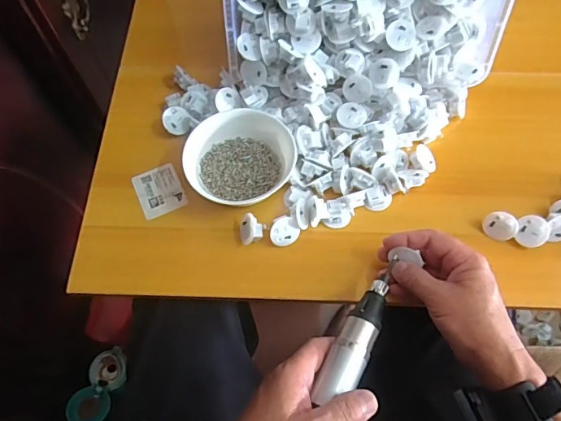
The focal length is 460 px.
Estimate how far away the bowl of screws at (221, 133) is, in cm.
50.4
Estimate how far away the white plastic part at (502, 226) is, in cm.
48.9
